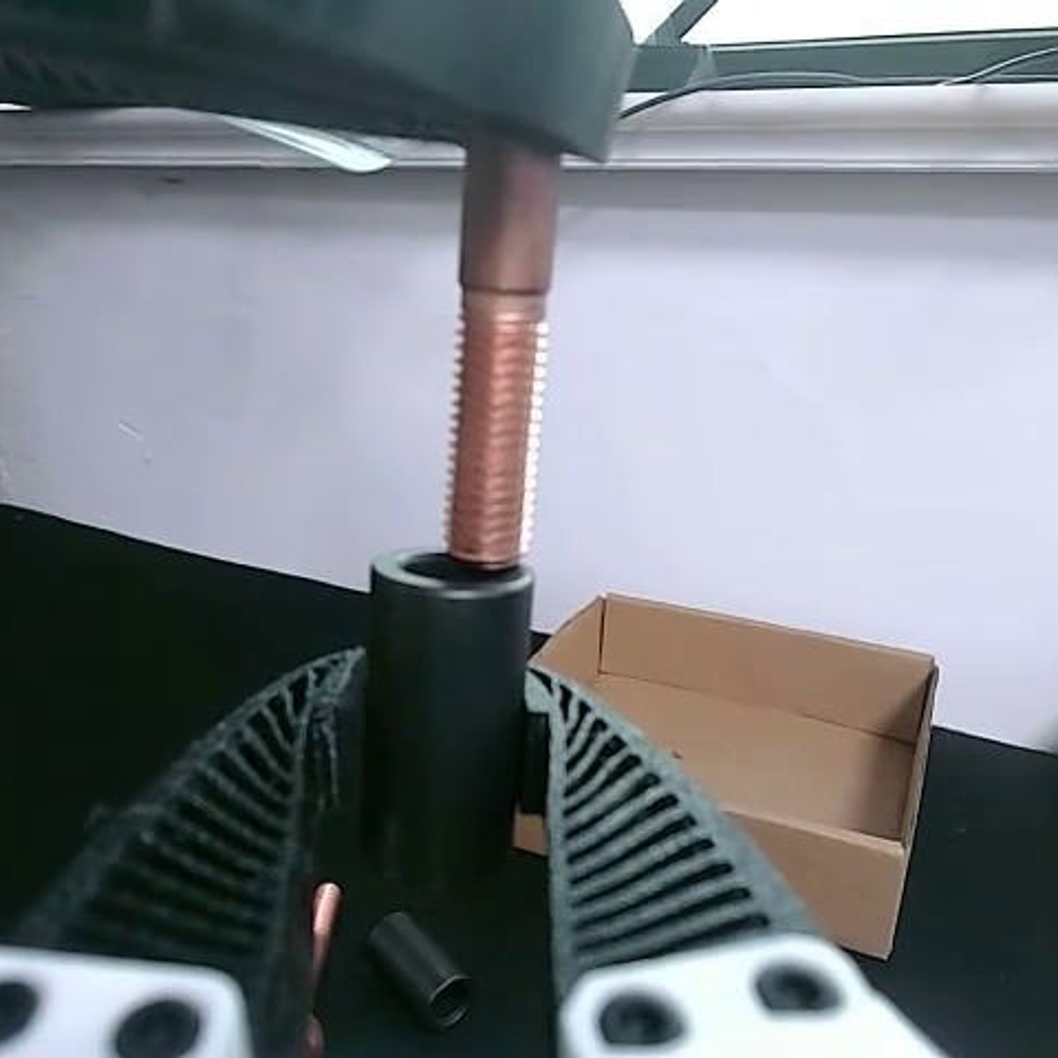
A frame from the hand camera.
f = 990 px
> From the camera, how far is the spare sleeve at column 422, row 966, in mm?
300 mm
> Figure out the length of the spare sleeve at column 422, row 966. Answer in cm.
3.7 cm
